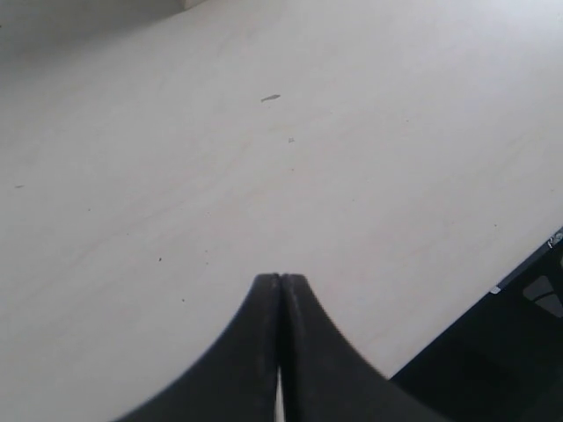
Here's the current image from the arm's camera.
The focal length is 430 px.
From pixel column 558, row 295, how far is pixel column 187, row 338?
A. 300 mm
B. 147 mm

A. 300 mm

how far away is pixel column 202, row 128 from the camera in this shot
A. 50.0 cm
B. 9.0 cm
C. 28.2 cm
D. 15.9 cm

C. 28.2 cm

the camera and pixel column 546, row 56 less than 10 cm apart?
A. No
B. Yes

A. No

